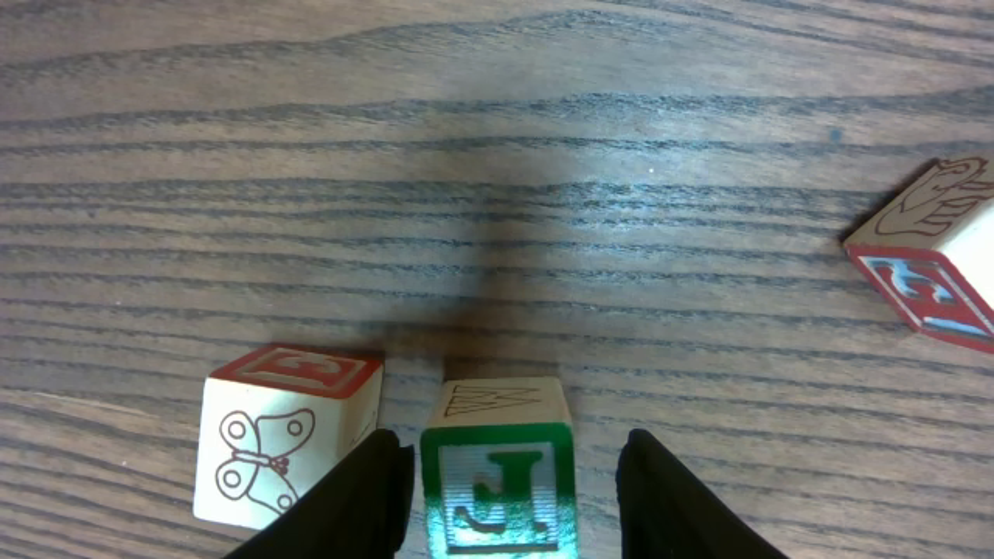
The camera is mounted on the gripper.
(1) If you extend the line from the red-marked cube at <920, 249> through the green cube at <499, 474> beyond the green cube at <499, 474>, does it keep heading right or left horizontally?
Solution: Left.
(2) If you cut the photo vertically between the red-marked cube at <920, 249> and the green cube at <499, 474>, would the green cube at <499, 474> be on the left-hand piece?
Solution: Yes.
